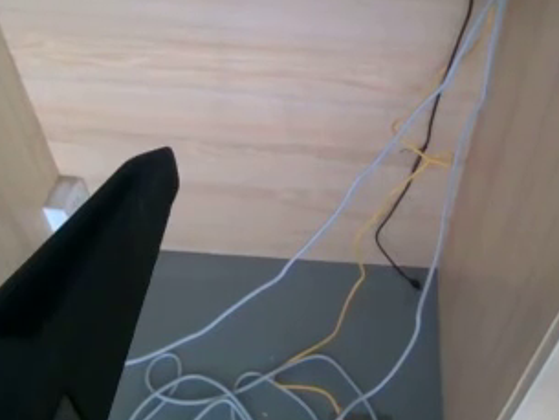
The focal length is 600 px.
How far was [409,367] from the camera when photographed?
3.696ft

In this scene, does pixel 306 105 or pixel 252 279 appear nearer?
pixel 306 105

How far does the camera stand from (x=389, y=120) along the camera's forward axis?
0.984 m

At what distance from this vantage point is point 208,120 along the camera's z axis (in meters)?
1.052

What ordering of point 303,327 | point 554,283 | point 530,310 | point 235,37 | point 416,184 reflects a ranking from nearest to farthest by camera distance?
1. point 554,283
2. point 530,310
3. point 235,37
4. point 416,184
5. point 303,327

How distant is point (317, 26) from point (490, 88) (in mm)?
266

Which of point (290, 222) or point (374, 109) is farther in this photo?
point (290, 222)

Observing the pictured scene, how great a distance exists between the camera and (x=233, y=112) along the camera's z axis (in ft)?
3.373

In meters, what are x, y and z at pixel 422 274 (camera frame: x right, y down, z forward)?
(0.298, 0.133, 1.234)

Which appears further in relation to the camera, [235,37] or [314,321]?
[314,321]

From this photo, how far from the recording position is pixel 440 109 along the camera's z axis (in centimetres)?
93.9

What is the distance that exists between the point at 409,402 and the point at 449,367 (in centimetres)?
10.3

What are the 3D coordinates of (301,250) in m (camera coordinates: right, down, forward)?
(0.054, 0.084, 1.269)

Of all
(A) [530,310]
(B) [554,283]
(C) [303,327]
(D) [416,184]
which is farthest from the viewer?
(C) [303,327]

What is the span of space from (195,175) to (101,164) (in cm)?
17.1

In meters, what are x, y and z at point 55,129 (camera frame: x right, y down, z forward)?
(-0.373, -0.138, 1.124)

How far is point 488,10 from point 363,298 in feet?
2.056

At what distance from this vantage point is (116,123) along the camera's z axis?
1090 millimetres

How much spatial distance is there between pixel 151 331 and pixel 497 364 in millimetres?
700

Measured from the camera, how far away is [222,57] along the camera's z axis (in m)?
0.952

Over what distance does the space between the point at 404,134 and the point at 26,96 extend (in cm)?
61.3

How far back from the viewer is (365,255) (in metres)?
1.251

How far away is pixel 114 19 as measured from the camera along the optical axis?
3.069 feet
